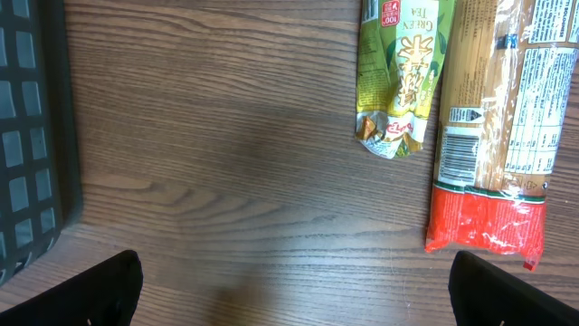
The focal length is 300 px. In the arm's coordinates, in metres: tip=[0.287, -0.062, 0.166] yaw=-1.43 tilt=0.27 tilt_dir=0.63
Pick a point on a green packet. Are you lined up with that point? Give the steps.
Green packet: pixel (404, 31)
Going straight down, the gripper lands at: (315, 159)
Gap right in the picture ≈ 0.057 m
Gap up in the picture ≈ 0.098 m
Picture right, in the arm's axes = (cos(yaw), sin(yaw)) = (cos(-1.43), sin(-1.43)) = (0.140, -0.990)
Picture up, in the arm's axes = (-sin(yaw), cos(yaw)) = (0.990, 0.140)
Move = gap right × picture right + gap up × picture up = 0.057 × (0.140, -0.990) + 0.098 × (0.990, 0.140) = (0.105, -0.043) m
Target = tip + move = (0.287, -0.062) + (0.105, -0.043) = (0.392, -0.105) m
Distance to move = √(0.105² + (-0.043)²) = 0.113 m
Lined up (within 0.02 m)? 0.113 ≥ 0.02, so no
